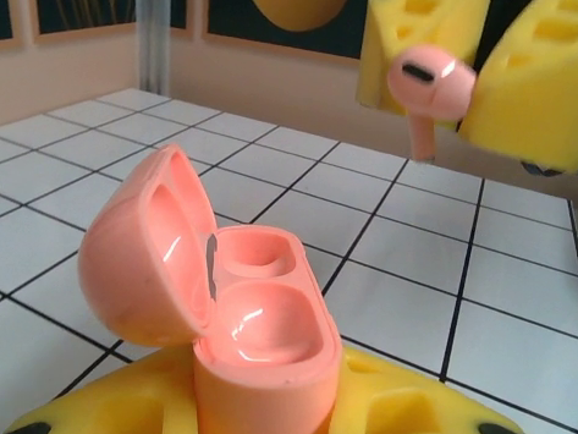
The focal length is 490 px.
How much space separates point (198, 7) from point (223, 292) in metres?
0.816

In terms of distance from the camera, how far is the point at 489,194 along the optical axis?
61.5cm

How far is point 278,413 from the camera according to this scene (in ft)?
0.207

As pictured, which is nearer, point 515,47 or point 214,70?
point 515,47

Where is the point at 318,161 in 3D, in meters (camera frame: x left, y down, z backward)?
(-0.038, -0.073, -0.640)

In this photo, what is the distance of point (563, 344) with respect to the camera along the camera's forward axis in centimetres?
38.7

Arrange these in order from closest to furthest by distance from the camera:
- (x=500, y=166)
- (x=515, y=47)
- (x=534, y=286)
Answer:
(x=515, y=47)
(x=534, y=286)
(x=500, y=166)

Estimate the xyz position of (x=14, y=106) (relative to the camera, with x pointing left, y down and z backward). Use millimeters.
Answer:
(379, -151, -628)

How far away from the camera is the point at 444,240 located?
0.502 meters

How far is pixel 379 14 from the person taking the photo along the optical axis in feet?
0.441

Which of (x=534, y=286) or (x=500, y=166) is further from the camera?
(x=500, y=166)

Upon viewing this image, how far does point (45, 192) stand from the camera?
481mm

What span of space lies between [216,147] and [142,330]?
596 mm

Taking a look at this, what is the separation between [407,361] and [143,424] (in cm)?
30.4

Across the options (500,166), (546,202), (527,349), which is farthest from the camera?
(500,166)

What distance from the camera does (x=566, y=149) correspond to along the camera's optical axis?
12.2 cm

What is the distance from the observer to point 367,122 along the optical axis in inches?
29.81

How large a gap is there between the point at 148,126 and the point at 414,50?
61.7cm

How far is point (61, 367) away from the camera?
29.7cm

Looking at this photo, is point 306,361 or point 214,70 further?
point 214,70

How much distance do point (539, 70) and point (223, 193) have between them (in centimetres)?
43.9

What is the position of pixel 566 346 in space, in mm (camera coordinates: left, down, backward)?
(-208, 97, -384)

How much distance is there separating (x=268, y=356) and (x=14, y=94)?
2.270 feet
